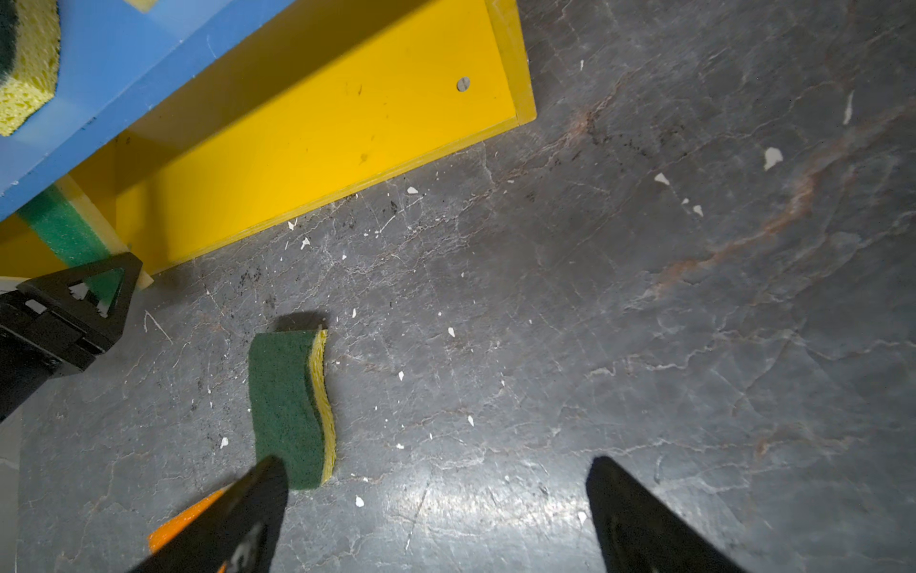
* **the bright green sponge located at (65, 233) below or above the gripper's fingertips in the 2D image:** Above.
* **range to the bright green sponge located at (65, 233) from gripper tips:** 383 mm.
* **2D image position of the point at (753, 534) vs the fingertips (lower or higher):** Lower.
